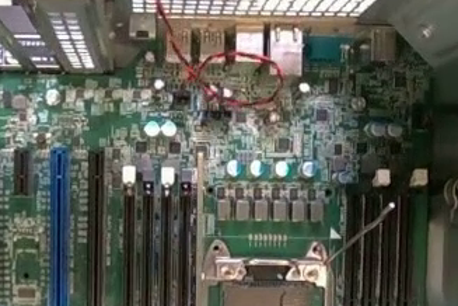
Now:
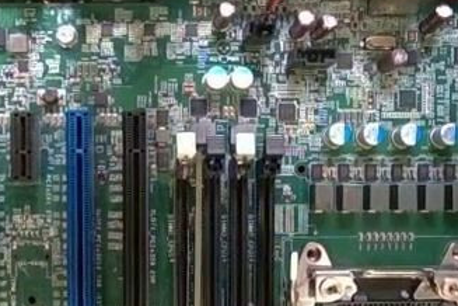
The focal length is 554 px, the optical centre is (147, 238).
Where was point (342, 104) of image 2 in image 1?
[239, 147]
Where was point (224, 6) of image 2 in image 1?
[157, 82]
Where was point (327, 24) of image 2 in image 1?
[226, 95]
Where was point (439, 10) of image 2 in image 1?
[300, 86]
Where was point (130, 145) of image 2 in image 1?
[93, 172]
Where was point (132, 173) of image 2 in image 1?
[94, 191]
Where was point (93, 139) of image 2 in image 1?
[69, 168]
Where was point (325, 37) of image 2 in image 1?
[226, 102]
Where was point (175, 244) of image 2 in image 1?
[123, 240]
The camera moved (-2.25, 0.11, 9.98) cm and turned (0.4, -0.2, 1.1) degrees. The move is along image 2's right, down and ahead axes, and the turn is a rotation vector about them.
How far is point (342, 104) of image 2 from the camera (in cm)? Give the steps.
Match in image 1: (239, 147)
Lens distortion: small
Corrected for the turn = (239, 147) rotated by (-0.4, 0.2, -1.1) degrees = (239, 149)
Disparity in x = 239 - 342 = -103 px
Pixels from centre = 239 - 147 = 92 px
Depth = (focal length * move right - pixels from centre * move ahead) / disparity = (554 * (-2.25) - 92 * 9.98) / (-103) = (-1246.5 - 918.16) / (-103) = -2164.66 / (-103) = 21.0 cm
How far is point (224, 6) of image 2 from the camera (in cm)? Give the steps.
Match in image 1: (157, 82)
Lens distortion: small
Corrected for the turn = (157, 82) rotated by (-0.4, 0.2, -1.1) degrees = (156, 86)
Disparity in y = 86 - 6 = 80 px
Pixels from centre = 86 - 238 = -152 px
Depth = (focal length * move down - pixels from centre * move ahead) / disparity = (554 * 0.11 - (-152) * 9.98) / 80 = (60.94 - (-1516.96)) / 80 = 1577.9 / 80 = 19.7 cm
